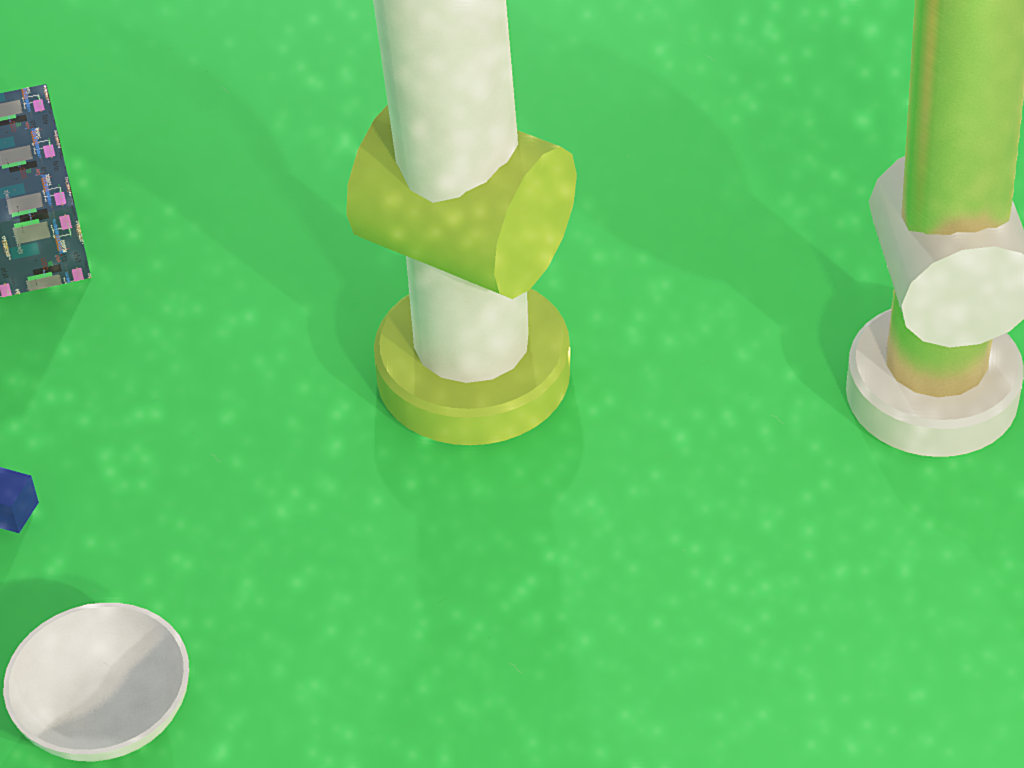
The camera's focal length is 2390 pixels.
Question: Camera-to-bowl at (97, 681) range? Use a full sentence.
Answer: Looking through the camera, the bowl at (97, 681) is about 1.44 meters away.

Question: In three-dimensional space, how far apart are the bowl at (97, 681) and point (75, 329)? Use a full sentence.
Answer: The direct distance between the bowl at (97, 681) and point (75, 329) works out to 0.30 meters.

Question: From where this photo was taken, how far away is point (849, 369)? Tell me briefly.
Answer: The camera sees point (849, 369) at a depth of 1.56 meters.

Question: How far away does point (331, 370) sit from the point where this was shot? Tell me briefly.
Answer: The distance from the camera to point (331, 370) is 1.61 meters.

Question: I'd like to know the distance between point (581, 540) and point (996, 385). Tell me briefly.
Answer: The distance from point (581, 540) to point (996, 385) is 0.29 meters.

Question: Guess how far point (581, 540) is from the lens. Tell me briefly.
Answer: Point (581, 540) appears at a camera distance of 1.50 meters.

